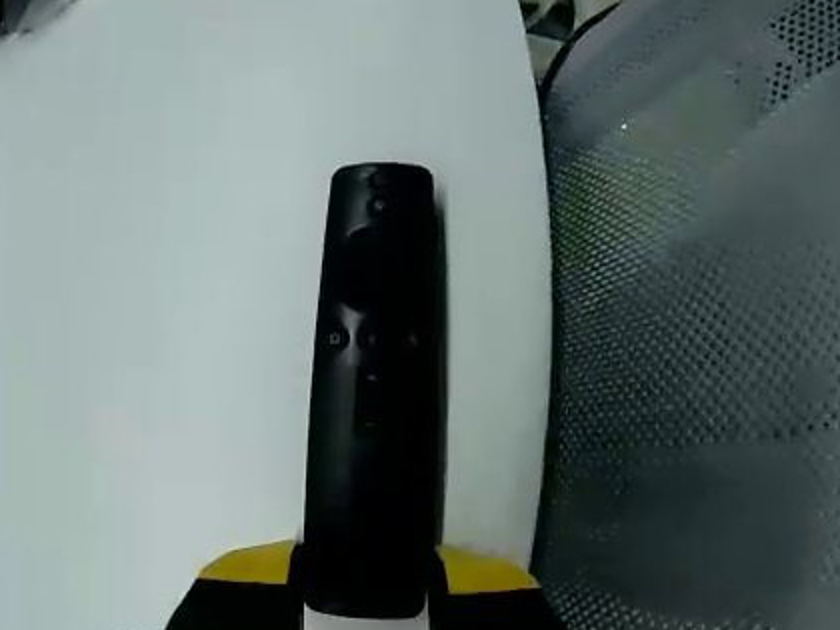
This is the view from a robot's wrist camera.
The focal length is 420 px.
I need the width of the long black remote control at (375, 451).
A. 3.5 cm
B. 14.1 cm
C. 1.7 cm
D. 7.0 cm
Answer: A. 3.5 cm
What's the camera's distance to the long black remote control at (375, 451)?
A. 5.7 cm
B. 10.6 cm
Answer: B. 10.6 cm
